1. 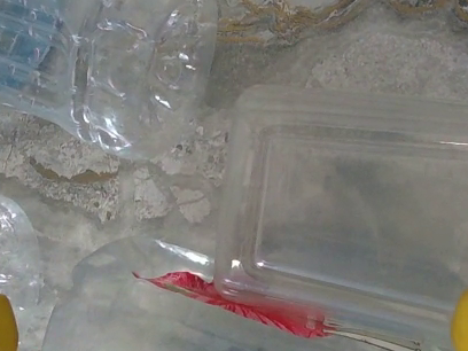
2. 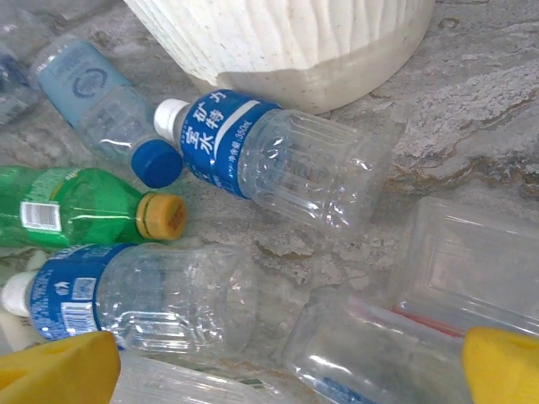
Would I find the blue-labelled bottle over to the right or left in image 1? Left.
